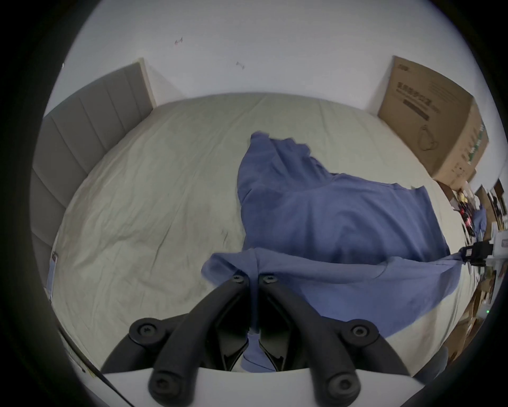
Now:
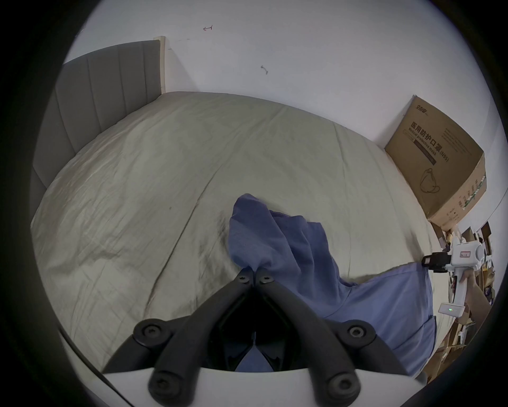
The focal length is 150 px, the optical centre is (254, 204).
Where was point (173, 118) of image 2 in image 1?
[166, 127]
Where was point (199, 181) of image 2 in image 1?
[190, 171]
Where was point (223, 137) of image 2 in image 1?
[208, 134]
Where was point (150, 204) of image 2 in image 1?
[153, 195]
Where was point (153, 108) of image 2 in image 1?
[148, 123]
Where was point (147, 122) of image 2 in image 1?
[144, 135]
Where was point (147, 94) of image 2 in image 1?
[140, 112]
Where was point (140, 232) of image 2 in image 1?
[147, 216]
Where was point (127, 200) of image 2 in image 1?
[136, 197]
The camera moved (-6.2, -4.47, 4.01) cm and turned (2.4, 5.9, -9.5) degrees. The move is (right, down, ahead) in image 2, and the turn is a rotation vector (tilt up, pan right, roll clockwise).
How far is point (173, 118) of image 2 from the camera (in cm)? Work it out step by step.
Match in image 1: (166, 127)
Lens distortion: too large to triangulate
Depth by eye ≈ 39.8 cm
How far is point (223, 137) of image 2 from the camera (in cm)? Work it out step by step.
Match in image 1: (208, 134)
Lens distortion: too large to triangulate
Depth by eye ≈ 35.3 cm
